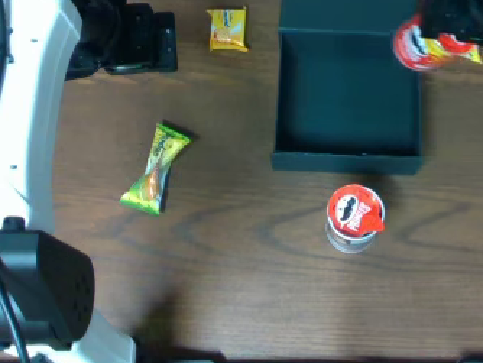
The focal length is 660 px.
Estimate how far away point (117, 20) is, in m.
0.63
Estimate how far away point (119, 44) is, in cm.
64.5
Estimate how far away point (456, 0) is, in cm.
66.3
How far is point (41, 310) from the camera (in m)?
0.44
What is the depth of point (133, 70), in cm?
66.9
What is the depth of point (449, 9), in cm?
66.1
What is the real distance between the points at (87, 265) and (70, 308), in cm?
4.3
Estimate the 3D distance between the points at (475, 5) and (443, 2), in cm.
4.3
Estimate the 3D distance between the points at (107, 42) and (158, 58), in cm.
6.7
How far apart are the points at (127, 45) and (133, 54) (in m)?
0.01
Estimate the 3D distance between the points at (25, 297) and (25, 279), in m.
0.02
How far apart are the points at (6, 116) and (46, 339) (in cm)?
16.0
